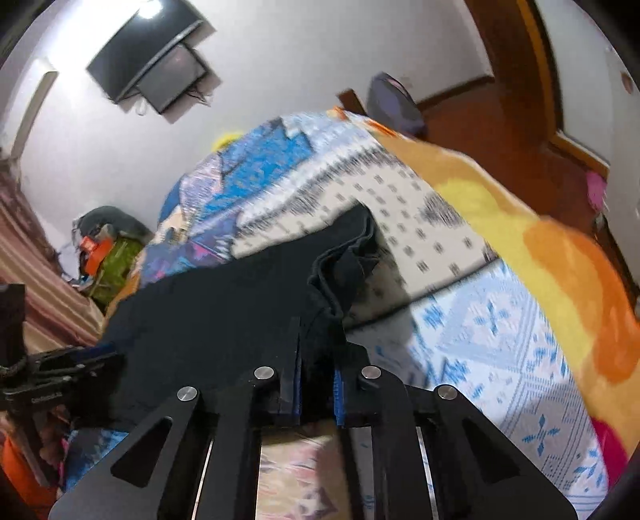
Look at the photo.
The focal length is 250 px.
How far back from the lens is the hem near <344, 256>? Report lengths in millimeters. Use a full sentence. Relative to the camera, the hem near <344, 256> sits at a depth of 147 millimeters.
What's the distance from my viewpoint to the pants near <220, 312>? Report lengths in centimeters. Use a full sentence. Measured from the camera, the pants near <220, 312> is 18.5 centimeters away.
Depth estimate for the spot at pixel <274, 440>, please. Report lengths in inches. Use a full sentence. The spot at pixel <274, 440> lies at roughly 4.9 inches from the camera.
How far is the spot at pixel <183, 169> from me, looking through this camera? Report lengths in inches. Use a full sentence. The spot at pixel <183, 169> lies at roughly 55.4 inches from the camera.
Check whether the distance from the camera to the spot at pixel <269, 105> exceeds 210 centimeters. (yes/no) no
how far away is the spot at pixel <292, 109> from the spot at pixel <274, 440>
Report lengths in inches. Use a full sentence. From the spot at pixel <274, 440> to the spot at pixel <292, 109> it is 63.6 inches.
